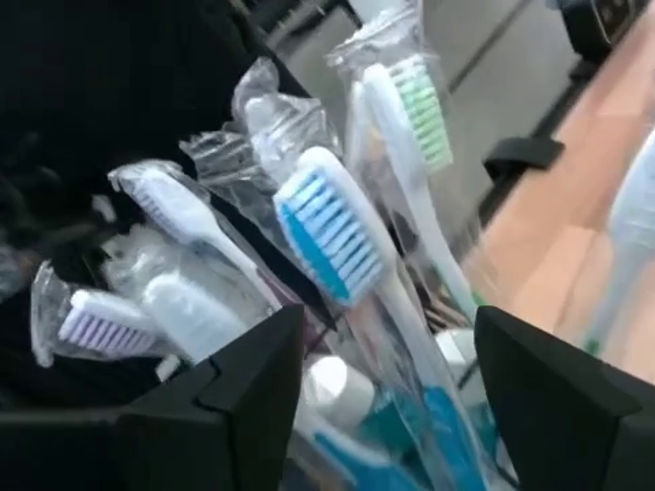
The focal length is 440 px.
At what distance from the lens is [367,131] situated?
0.369 feet

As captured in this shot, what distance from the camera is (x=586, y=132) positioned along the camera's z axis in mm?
318

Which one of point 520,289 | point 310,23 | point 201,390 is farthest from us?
point 310,23

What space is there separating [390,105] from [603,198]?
233mm

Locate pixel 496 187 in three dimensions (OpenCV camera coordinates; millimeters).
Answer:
(133, -46, 343)

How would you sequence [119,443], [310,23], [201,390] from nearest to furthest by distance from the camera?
[119,443] < [201,390] < [310,23]

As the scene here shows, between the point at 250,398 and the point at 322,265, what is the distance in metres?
0.06

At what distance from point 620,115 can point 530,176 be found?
0.245 ft

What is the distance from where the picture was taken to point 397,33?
10.7cm

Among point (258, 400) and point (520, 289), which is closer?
point (258, 400)

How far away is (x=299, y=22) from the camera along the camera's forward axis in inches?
127.62

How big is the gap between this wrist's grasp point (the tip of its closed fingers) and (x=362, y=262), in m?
0.02

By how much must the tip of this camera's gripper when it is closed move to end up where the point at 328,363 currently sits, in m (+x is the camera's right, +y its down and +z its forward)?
(-0.015, 0.029, 0.072)

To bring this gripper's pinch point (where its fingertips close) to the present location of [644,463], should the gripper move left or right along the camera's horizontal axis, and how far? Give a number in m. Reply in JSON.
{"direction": "right", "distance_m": 0.023}

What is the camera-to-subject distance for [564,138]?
0.33 m

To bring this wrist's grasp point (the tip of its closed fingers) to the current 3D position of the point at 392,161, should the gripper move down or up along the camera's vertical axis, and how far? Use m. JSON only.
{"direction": "up", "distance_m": 0.040}

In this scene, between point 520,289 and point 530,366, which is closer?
point 530,366

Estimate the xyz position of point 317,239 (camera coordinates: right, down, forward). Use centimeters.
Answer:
(-0.3, -0.2, 11.8)

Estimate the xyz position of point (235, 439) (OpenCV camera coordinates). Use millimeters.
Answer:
(-13, 27, 61)

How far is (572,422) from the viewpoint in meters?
0.07

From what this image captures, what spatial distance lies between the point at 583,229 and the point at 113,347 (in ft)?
0.87

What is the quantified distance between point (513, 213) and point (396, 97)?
0.783 feet

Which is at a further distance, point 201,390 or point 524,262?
point 524,262

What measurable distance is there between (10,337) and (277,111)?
0.447 ft

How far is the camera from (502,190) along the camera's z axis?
335 millimetres

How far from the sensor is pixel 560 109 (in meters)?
0.35

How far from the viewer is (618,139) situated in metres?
0.30
